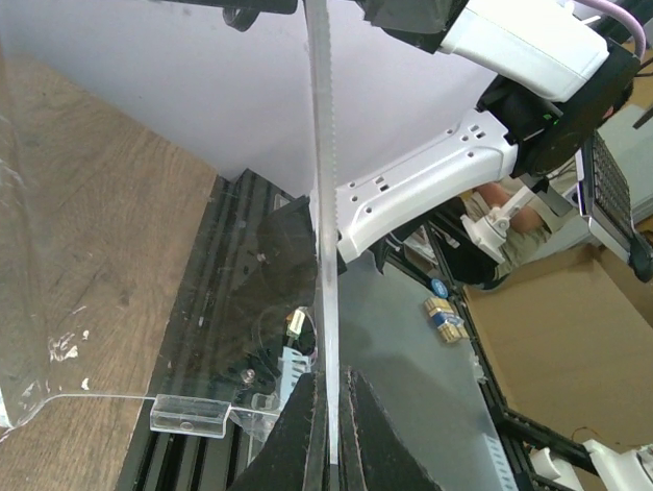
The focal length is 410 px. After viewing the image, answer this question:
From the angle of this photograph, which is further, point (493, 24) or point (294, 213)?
point (294, 213)

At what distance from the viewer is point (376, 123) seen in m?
0.663

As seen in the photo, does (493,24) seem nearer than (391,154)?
Yes

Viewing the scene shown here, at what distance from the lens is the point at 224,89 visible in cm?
62.4

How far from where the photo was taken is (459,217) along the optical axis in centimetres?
144.0

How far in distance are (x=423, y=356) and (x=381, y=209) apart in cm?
37.7

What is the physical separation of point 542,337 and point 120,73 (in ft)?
7.737

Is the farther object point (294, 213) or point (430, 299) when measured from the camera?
point (430, 299)

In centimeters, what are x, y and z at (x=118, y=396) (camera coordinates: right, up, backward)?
(-16.5, -11.9, -32.1)

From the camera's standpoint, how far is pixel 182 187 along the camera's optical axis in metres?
0.558

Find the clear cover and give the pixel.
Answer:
(321, 202)

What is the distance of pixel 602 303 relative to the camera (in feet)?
6.938

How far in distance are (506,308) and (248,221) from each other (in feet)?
7.743

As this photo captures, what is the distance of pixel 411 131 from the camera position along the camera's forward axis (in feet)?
2.223

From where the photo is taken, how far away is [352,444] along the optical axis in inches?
2.40

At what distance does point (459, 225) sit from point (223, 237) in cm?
103.8

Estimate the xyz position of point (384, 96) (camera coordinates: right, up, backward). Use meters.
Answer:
(0.091, 0.232, -0.635)

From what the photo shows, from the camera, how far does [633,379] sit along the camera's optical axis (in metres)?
1.798
